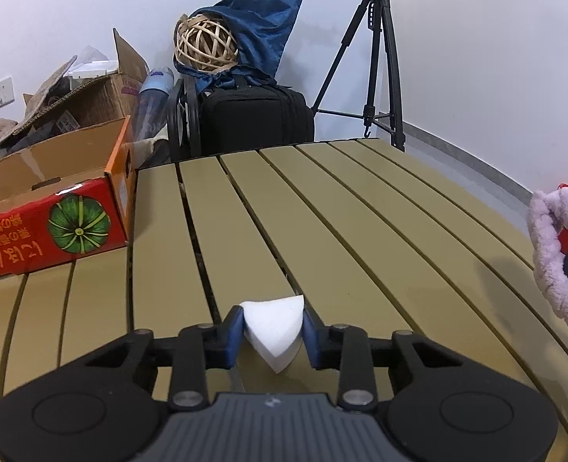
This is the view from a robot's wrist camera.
### Which one's nearer, the point at x=475, y=109 or the point at x=319, y=258?
the point at x=319, y=258

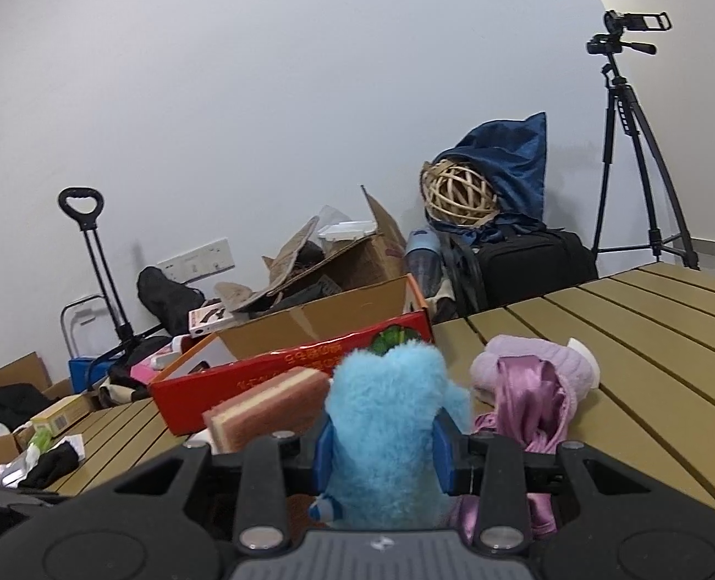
### Which one's nearer, the point at x=329, y=226 or the point at x=667, y=402?
the point at x=667, y=402

